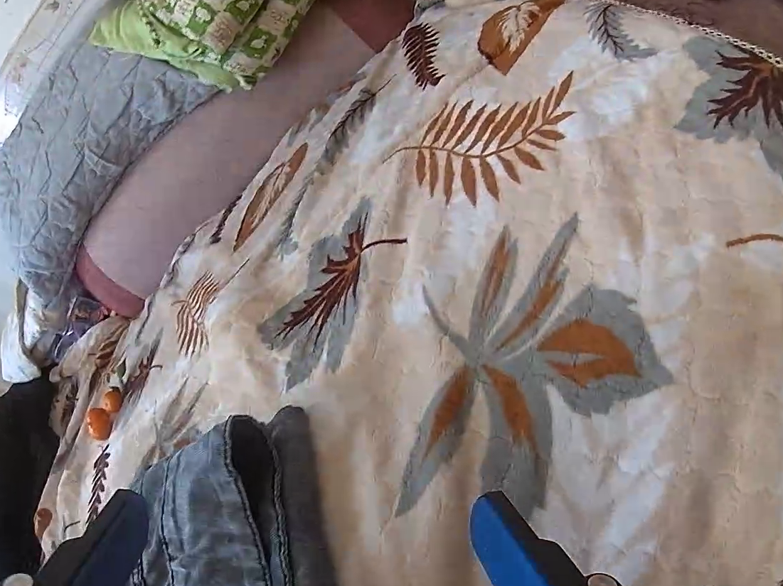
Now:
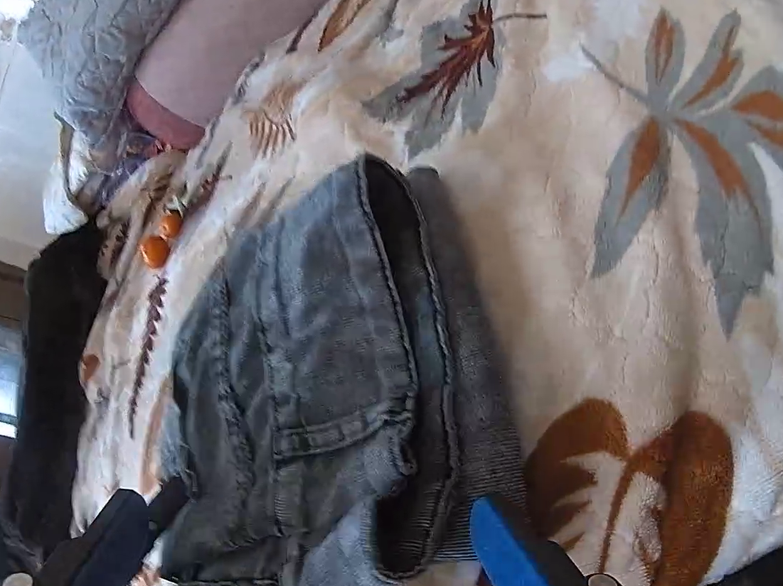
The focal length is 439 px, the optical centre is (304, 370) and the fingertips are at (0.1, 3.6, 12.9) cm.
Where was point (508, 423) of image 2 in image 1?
out of view
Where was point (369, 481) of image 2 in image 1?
out of view
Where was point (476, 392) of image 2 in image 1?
out of view
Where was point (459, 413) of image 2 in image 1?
out of view
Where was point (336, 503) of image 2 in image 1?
out of view
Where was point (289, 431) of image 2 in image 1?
out of view
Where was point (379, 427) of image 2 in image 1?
out of view
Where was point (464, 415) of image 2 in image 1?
out of view
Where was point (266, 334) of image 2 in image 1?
[168, 547]
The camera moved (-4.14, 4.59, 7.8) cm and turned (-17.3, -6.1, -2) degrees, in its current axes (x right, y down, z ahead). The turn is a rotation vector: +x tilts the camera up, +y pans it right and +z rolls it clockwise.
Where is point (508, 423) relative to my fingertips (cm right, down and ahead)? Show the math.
In image 1: out of view, so can't triangulate
Estimated depth ≈ 14.6 cm
Right of the camera ≈ 7.4 cm
Down from the camera ≈ 1.9 cm
From the fingertips = (right, down, depth) − fingertips = (7.4, 1.9, 14.6) − (0.1, 3.6, 12.9) = (7.3, -1.7, 1.7) cm
Would closing now pinch that exact spot? no
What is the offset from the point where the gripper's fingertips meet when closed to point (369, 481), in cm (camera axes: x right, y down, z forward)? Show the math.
In image 1: out of view, so can't triangulate
Estimated depth ≈ 15.8 cm
Right of the camera = (x − centre x) × depth ÷ focal length = (369 − 304) × 15.8 ÷ 439 = 2.3 cm
Down from the camera = (y − centre y) × depth ÷ focal length = (481 − 370) × 15.8 ÷ 439 = 4.0 cm
From the fingertips = (right, down, depth) − fingertips = (2.3, 4.0, 15.8) − (0.1, 3.6, 12.9) = (2.2, 0.4, 2.9) cm
Would closing now pinch that exact spot? no
